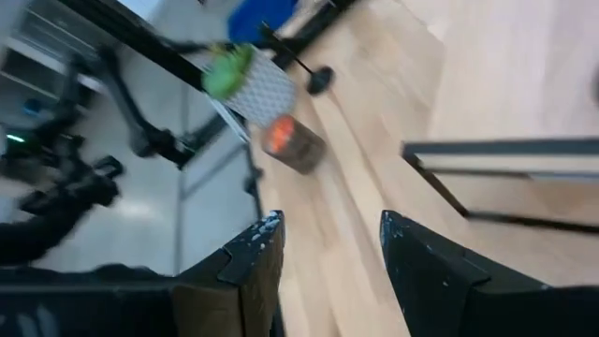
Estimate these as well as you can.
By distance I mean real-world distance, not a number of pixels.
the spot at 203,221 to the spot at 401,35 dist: 2.12 meters
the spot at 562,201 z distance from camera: 0.30 meters
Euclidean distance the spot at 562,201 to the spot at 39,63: 6.09 meters
